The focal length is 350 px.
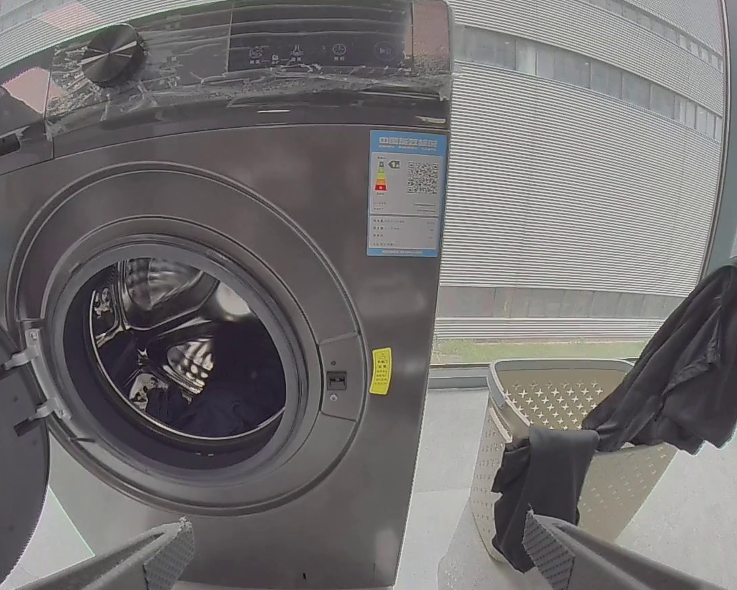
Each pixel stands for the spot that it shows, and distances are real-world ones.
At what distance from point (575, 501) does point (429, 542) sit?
0.346 meters

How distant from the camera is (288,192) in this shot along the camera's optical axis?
30.3cm

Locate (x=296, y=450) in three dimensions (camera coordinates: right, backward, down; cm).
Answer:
(-8.8, -39.4, 18.7)

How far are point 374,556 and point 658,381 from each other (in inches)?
20.03

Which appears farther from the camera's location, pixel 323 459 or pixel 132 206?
pixel 323 459

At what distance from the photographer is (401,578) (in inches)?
21.02

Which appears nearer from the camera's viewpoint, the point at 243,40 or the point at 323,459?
the point at 243,40

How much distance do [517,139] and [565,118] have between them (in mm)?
209

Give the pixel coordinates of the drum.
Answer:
(175, 351)

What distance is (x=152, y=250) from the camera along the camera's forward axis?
1.012 feet

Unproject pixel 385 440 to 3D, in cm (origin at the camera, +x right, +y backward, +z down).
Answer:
(2.1, -39.1, 17.1)

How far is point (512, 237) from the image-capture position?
3.878ft

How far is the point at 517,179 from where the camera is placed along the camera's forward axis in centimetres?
112.3

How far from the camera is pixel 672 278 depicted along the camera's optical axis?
129.8 cm

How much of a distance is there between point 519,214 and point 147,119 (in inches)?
45.06

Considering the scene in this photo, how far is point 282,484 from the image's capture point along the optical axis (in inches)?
16.13

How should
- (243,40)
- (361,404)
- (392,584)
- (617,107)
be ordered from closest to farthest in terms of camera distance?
(243,40) < (361,404) < (392,584) < (617,107)

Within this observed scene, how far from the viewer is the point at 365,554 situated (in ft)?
1.520
